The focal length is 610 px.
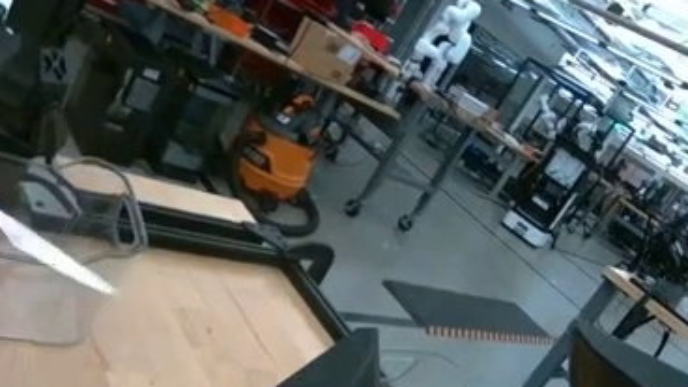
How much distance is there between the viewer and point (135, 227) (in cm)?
55.8

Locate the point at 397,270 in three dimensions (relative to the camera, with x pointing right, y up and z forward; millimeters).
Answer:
(322, -457, 3563)

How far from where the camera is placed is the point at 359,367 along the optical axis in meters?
0.085

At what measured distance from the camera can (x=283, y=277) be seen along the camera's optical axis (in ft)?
2.725

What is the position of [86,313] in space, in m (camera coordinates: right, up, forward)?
(-0.216, -0.103, 0.533)

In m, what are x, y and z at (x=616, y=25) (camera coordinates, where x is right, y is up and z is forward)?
(2.402, 1.485, 5.234)

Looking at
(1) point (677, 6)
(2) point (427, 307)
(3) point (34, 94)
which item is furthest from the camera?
(1) point (677, 6)

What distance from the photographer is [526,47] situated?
5.379 m

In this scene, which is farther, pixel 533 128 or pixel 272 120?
pixel 533 128

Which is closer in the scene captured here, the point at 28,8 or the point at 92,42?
the point at 28,8

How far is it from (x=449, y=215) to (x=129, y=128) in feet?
9.603

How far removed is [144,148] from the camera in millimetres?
2954

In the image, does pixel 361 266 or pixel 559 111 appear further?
pixel 559 111

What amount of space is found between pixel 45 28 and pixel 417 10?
485.7 centimetres

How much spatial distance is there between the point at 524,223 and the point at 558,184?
0.459 metres

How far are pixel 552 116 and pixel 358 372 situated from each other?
5563 mm

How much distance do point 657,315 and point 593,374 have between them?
8.608 feet

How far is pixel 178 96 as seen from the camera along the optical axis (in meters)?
2.939

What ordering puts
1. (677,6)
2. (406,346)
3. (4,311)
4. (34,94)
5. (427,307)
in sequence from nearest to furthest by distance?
(4,311)
(34,94)
(406,346)
(427,307)
(677,6)

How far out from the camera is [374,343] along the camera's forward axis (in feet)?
0.320

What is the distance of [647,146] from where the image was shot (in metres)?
4.973

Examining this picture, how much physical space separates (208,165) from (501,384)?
1.858 m

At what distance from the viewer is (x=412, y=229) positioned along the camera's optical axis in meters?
4.412
